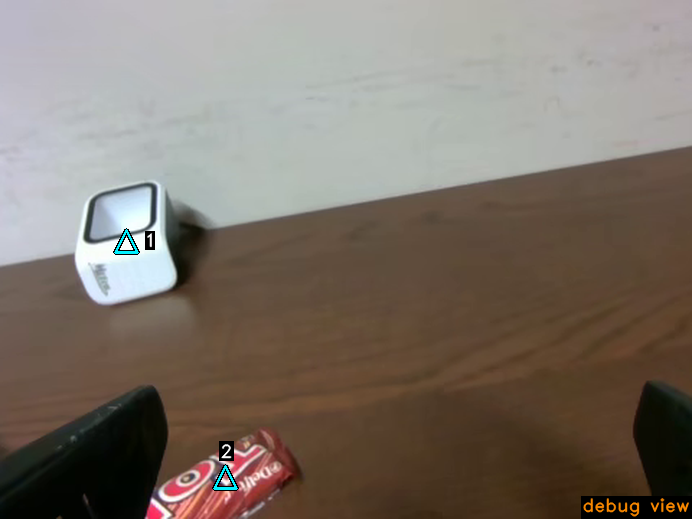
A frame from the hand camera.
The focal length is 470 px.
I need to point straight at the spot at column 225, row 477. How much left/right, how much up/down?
9.3 cm left / 14.4 cm down
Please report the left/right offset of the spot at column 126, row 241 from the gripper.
26.4 cm left
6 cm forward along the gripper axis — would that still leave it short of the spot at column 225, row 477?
Yes
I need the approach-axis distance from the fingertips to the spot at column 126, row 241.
34.6 cm
